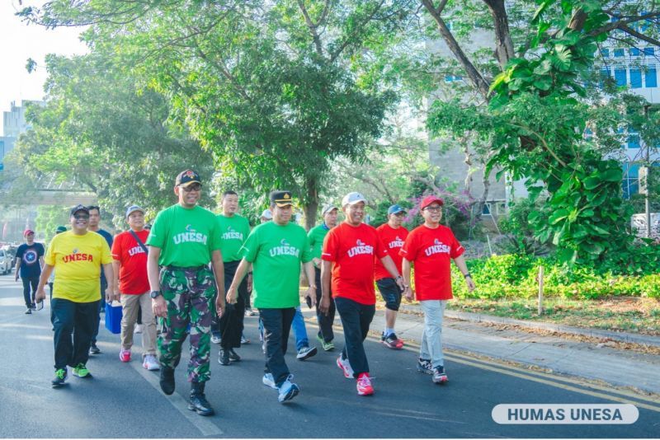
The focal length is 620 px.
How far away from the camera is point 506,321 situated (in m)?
9.88

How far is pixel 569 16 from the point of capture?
34.7 feet

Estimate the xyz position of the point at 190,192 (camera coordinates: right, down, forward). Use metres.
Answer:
(-1.25, -0.25, 5.56)

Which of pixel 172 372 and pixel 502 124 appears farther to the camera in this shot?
pixel 502 124

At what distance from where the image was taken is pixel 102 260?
693 cm

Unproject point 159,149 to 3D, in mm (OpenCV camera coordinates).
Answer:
(-6601, -2733, 23891)

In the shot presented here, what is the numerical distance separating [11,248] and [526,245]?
36935 mm

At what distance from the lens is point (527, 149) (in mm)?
11109

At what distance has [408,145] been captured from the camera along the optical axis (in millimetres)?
27344

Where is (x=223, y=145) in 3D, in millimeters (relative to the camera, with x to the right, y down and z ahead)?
(-2383, -1678, 13859)

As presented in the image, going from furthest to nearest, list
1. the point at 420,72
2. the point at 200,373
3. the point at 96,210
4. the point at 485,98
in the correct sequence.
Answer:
the point at 420,72 > the point at 485,98 > the point at 96,210 > the point at 200,373

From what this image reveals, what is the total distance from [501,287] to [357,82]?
710cm

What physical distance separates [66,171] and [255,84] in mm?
24597

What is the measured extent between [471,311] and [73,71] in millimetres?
19771

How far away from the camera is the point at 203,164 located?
79.7 feet

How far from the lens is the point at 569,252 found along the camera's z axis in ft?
37.7

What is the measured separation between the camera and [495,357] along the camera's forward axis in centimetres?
779

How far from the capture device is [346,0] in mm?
15273

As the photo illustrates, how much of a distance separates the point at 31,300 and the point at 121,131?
1082cm

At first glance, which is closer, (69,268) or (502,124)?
(69,268)

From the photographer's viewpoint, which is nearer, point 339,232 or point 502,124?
point 339,232

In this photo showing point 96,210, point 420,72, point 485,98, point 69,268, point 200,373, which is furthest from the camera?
point 420,72

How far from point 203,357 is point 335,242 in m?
1.73
